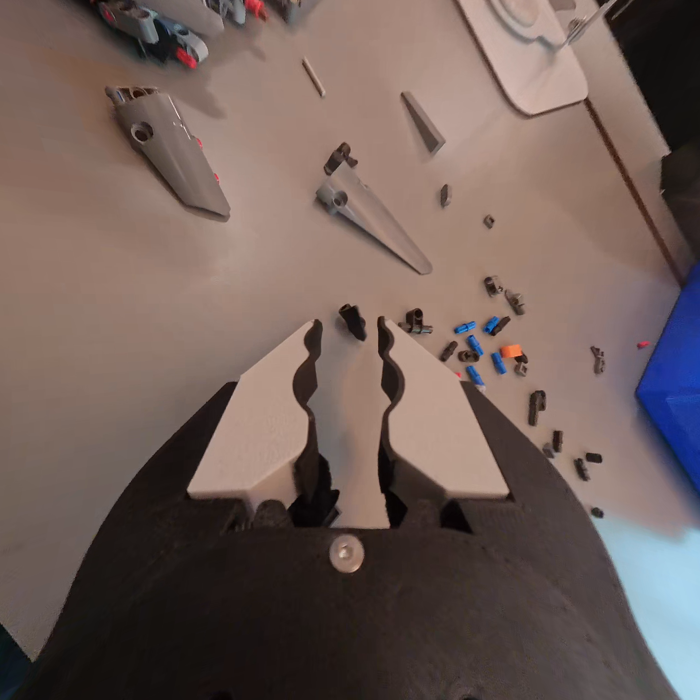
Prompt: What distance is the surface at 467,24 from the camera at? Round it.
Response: 27 centimetres

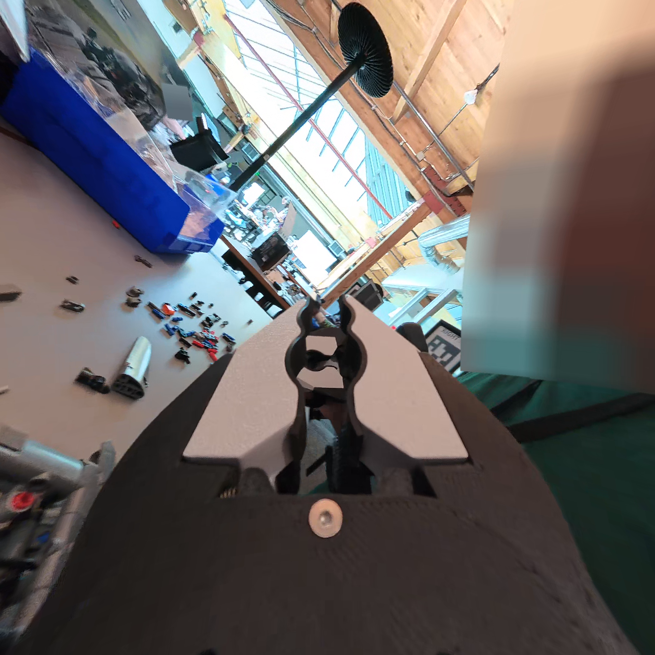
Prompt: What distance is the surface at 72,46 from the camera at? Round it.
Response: 41 centimetres

